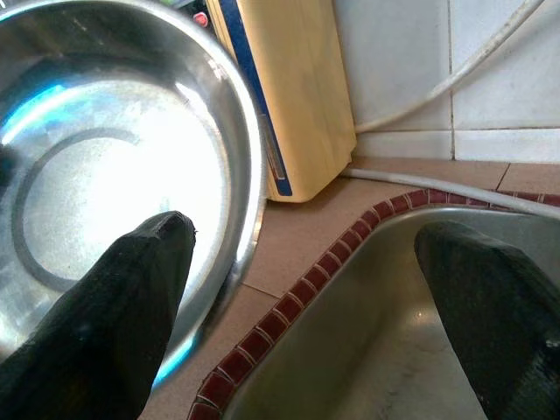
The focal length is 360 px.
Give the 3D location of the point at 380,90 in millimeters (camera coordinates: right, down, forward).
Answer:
(121, -136, 416)

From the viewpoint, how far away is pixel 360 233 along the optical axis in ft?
1.091

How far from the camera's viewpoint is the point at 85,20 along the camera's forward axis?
144 millimetres

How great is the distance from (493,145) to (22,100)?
40.3 cm

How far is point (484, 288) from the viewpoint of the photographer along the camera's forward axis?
0.071m

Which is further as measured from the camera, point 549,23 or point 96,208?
point 549,23

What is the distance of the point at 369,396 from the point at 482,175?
0.815 ft

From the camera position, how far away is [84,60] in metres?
0.153

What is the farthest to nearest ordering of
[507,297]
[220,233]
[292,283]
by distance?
[292,283], [220,233], [507,297]

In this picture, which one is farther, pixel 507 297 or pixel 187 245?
pixel 187 245

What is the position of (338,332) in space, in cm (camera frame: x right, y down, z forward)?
(5.2, 11.4, 30.9)

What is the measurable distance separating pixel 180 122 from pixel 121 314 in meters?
0.102

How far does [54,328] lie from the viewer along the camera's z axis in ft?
0.181

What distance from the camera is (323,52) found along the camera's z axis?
355 mm

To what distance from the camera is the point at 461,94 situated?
0.364 metres

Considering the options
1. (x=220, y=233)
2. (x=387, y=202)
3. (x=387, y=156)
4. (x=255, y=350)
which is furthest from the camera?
(x=387, y=156)

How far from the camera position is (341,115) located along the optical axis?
15.63 inches

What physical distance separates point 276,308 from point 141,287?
21.2 cm

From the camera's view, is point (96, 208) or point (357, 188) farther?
point (357, 188)

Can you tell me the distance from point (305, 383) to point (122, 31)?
0.885 feet

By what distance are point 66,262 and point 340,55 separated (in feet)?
1.177

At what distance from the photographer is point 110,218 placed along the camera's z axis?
144 mm

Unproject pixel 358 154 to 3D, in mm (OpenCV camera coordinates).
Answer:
(107, -68, 473)
